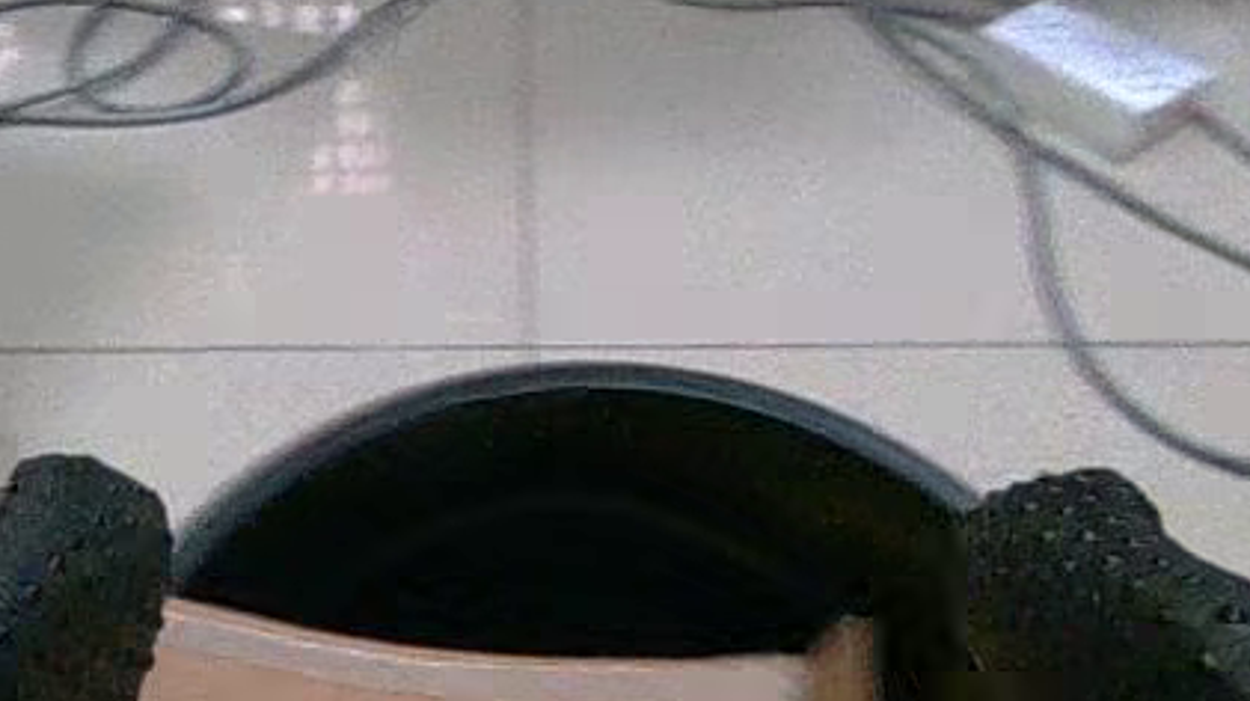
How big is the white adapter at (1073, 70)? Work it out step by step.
Actual span ≈ 14.5 cm
Endpoints: (986, 27), (1180, 124)
Apparent span = √((1180 − 986)² + (124 − 27)²) = 217 px
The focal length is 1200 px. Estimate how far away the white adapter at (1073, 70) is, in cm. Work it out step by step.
Distance from the camera = focal length × actual span / apparent span = 1200 × 14.5 / 217 = 80.2 cm
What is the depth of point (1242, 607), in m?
0.075
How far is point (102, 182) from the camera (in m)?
0.814
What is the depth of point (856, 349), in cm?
69.7
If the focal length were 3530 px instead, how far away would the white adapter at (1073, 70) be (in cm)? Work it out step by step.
Distance from the camera = focal length × actual span / apparent span = 3530 × 14.5 / 217 = 235.9 cm
